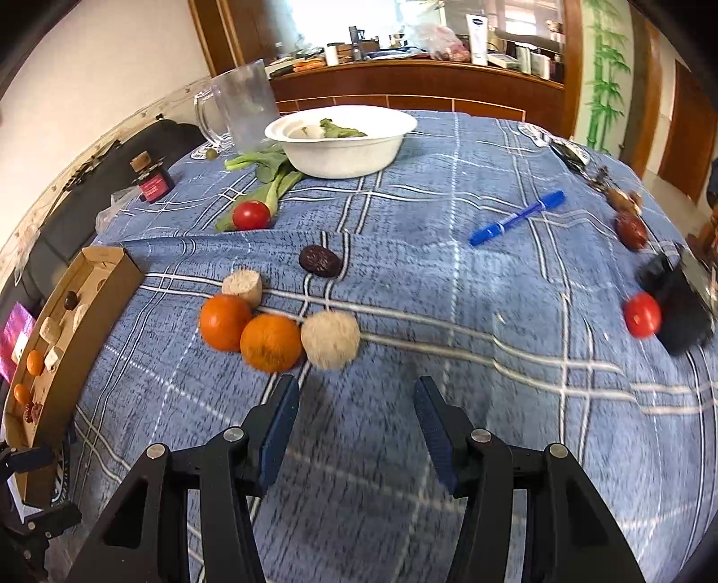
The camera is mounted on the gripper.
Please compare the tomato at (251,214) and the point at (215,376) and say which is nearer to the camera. the point at (215,376)
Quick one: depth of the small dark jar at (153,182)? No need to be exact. 13 inches
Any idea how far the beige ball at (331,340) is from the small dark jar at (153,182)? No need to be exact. 17 inches
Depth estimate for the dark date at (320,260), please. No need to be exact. 7 inches
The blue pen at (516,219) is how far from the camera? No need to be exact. 7 inches
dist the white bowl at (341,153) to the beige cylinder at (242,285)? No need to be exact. 6 inches
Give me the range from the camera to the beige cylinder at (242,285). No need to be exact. 6 inches
